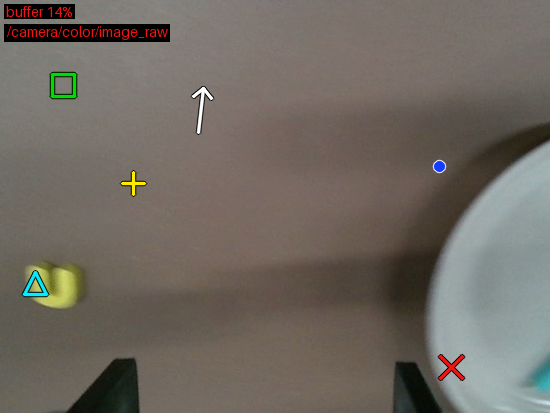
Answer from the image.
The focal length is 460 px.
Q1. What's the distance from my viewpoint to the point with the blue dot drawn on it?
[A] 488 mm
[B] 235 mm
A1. B

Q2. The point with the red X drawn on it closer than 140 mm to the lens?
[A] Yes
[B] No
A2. B

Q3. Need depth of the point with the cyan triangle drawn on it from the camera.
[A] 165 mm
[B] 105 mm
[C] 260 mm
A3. C

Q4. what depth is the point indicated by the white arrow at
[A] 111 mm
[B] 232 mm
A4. B

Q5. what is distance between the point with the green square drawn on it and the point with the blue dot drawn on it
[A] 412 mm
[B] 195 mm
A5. B

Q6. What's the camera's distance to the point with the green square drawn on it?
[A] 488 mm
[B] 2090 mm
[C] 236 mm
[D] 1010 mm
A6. C

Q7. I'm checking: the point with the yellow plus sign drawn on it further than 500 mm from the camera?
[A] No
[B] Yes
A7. A

